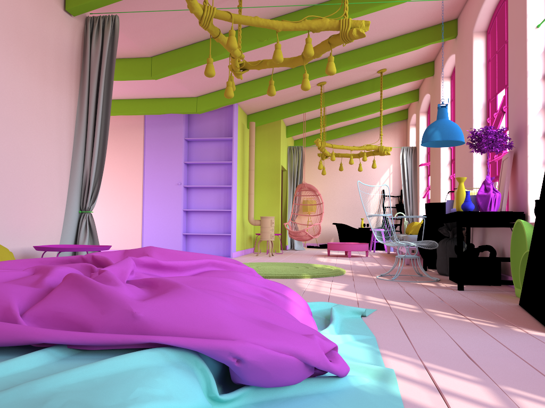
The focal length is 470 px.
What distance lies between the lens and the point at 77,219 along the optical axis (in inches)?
182

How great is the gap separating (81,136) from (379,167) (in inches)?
422

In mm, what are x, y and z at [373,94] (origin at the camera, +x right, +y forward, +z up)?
(2427, 11300, 2762)

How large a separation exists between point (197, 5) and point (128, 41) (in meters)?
2.38

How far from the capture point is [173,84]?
7734mm

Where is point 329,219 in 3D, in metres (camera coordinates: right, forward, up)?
(1.71, 14.25, -0.31)

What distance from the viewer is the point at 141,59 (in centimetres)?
649

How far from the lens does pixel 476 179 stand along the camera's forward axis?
6.84 meters

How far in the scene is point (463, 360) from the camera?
2.29 m

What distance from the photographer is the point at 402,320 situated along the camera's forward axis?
3247 millimetres

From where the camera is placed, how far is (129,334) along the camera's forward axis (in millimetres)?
1482

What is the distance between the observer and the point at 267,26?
4146 mm

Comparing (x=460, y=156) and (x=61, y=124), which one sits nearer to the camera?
(x=61, y=124)

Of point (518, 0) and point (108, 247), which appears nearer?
point (108, 247)

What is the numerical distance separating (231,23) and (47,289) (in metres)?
5.04

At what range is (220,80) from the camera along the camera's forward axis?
26.1ft

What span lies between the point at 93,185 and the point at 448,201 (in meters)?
4.25

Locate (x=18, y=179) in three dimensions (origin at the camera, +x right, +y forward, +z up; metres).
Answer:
(-2.08, 3.87, 0.24)

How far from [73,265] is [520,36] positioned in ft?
16.4

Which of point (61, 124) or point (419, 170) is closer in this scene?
point (61, 124)

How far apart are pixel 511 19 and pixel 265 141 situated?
21.8 feet

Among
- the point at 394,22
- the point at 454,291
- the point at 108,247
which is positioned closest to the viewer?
the point at 108,247

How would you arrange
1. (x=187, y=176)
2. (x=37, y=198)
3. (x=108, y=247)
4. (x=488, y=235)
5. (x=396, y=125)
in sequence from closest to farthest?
(x=108, y=247), (x=37, y=198), (x=488, y=235), (x=187, y=176), (x=396, y=125)
